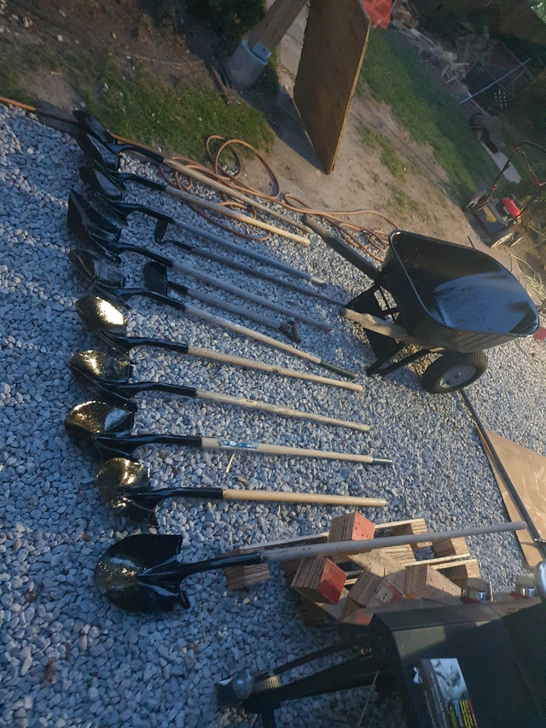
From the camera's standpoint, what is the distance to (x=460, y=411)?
5.32 meters

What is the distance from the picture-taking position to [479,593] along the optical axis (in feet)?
9.43

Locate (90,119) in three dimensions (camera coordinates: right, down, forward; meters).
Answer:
(-1.62, -2.17, 4.19)

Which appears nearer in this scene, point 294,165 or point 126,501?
point 126,501

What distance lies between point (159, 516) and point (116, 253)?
2.14 metres

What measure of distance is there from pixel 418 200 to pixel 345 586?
6.41 metres

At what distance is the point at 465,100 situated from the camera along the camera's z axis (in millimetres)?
11398

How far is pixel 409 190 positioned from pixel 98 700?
7.58 metres

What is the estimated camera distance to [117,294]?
3.60 meters

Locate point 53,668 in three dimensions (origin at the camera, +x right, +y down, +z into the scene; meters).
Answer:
(-1.06, 1.48, 2.30)

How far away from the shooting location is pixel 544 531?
4.88 metres

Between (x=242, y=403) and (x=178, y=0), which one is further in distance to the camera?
(x=178, y=0)

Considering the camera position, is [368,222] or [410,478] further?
[368,222]

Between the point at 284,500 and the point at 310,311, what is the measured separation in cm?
214

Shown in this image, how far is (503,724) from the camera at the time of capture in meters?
2.05

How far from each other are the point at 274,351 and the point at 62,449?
198cm

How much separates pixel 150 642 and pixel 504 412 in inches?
191

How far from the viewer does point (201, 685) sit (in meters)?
2.56

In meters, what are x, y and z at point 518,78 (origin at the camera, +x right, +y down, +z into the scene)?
(7.10, -8.24, 13.71)

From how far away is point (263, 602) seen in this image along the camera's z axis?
2975 mm

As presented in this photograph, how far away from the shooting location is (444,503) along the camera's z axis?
4.36m

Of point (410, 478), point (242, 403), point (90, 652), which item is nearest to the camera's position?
point (90, 652)

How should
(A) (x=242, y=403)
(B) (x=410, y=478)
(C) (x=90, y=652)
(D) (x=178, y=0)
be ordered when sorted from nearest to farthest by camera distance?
(C) (x=90, y=652) < (A) (x=242, y=403) < (B) (x=410, y=478) < (D) (x=178, y=0)
